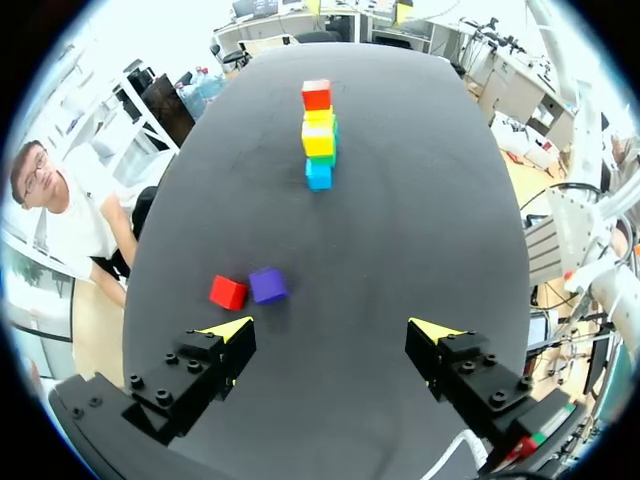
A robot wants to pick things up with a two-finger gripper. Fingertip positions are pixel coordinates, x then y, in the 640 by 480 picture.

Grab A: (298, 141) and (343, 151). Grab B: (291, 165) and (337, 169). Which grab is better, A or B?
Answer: A

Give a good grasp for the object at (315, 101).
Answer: [[301, 105], [337, 105]]

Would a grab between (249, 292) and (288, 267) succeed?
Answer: Yes

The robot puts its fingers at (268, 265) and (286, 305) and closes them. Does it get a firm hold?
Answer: Yes

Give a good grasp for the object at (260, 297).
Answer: [[251, 294], [294, 279]]

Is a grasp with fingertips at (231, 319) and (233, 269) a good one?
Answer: Yes

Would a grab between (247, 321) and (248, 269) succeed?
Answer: No

